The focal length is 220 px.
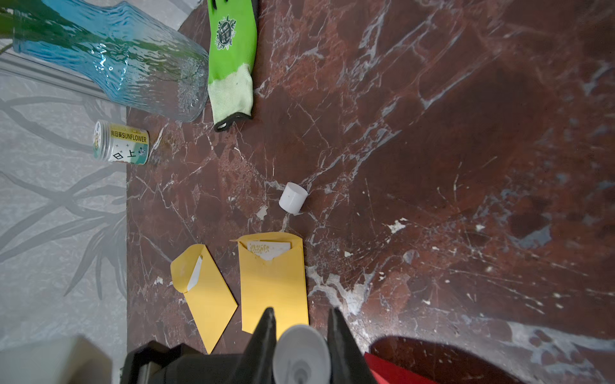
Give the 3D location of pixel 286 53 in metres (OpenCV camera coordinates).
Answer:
(-0.016, -0.154, 0.256)

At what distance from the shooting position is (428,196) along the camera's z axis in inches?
6.42

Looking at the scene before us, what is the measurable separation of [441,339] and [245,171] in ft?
0.842

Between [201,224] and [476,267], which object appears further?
[201,224]

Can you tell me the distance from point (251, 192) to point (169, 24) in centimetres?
44.0

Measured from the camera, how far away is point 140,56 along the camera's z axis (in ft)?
0.946

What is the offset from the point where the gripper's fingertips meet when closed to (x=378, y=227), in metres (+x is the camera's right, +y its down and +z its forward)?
(0.066, -0.023, 0.090)

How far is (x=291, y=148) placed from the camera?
0.246m

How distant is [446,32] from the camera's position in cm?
16.0

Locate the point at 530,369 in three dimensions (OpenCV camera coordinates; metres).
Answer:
(0.137, 0.097, 0.128)

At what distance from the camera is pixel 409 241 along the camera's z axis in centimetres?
17.0

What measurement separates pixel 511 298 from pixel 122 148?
64.1 centimetres

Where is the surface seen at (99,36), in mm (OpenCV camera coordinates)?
(-248, -180, 267)

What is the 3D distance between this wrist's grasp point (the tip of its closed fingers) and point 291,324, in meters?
0.163

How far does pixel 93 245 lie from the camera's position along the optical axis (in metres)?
0.582

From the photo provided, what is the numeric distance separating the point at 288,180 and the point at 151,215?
0.406 m

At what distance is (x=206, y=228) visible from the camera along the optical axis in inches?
13.72

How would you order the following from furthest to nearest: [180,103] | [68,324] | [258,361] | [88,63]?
[68,324] > [180,103] > [88,63] > [258,361]

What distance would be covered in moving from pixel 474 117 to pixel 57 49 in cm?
42.7

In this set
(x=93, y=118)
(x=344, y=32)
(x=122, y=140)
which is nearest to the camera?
(x=344, y=32)

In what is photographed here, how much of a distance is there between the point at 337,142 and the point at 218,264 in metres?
0.244

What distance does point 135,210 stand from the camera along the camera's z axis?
1.844 feet

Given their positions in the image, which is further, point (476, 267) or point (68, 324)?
point (68, 324)

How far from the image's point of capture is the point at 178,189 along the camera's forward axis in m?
0.412

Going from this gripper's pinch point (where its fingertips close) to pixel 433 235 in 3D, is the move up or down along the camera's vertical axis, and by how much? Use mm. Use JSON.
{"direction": "up", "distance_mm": 21}

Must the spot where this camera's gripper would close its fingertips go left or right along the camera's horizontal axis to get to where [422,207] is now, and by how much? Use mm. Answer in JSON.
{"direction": "right", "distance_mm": 93}

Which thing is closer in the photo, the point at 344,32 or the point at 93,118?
the point at 344,32
